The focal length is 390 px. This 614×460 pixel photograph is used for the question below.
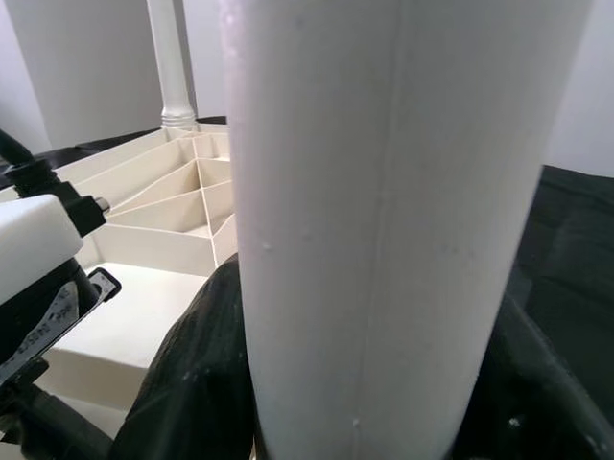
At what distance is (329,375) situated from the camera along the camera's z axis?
52 millimetres

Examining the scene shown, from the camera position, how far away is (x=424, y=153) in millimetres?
47

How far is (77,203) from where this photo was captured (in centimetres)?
11.6

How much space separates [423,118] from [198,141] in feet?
1.800

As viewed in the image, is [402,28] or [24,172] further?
[24,172]

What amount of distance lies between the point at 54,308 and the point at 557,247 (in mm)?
358

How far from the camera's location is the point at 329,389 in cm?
5.3

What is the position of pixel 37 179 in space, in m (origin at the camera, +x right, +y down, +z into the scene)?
(-0.082, -0.014, 0.117)

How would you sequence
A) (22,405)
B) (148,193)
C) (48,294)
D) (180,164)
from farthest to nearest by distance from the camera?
(180,164) > (148,193) > (22,405) > (48,294)

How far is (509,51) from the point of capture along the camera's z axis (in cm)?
4.3

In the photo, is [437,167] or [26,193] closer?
[437,167]

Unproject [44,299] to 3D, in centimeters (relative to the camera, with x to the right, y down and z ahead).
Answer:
(-6.5, 1.8, 9.5)

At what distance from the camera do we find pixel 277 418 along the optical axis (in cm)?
5.7

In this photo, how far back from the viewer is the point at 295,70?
0.151 feet

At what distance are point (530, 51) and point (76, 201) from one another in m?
0.121

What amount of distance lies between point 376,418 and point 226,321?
2.6 centimetres

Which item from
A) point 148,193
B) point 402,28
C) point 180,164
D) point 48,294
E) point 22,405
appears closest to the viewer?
point 402,28

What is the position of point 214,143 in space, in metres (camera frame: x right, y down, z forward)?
(-0.134, -0.120, 0.553)

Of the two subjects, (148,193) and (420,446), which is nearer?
(420,446)

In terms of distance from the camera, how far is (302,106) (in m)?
0.047

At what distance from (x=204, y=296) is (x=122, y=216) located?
0.295 meters

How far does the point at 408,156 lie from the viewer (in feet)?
0.154
